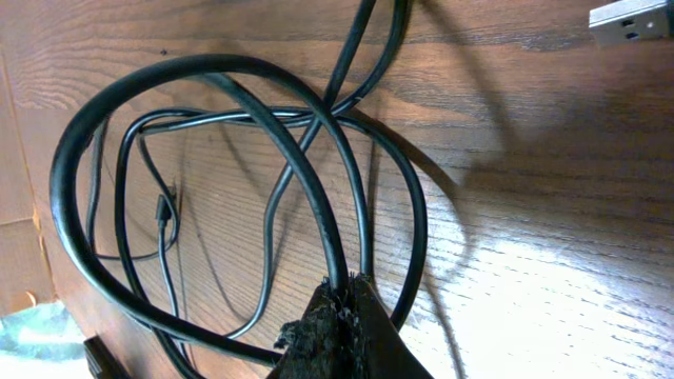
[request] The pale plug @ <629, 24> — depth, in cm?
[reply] The depth is 7.7 cm.
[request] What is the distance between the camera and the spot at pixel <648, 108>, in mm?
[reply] About 81 mm.
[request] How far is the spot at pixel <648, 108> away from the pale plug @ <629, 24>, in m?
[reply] I'd say 0.020 m.
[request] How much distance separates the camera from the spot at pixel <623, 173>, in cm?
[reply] Maybe 8.6 cm.
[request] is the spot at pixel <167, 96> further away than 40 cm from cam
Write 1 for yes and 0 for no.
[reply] 0
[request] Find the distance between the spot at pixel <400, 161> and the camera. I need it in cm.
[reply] It's about 12.5 cm away.
